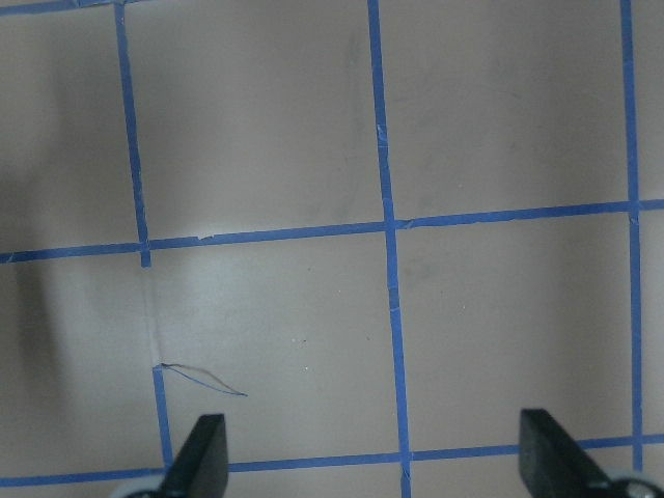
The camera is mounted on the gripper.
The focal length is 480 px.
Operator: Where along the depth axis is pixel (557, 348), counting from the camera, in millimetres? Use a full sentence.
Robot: The camera is separated from pixel (557, 348) by 484 mm.
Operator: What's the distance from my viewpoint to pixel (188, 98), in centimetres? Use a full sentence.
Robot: The estimated depth of pixel (188, 98) from the camera is 46.6 cm.
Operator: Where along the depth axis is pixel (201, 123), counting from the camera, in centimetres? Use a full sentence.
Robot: Pixel (201, 123) has a depth from the camera of 46.8 cm.
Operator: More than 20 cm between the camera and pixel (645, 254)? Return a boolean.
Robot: true
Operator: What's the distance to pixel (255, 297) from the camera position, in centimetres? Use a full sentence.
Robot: Along the camera's viewing axis, pixel (255, 297) is 48.4 cm out.
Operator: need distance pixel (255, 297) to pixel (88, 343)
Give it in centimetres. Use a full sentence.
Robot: As the crow flies, pixel (255, 297) to pixel (88, 343) is 17.9 cm.
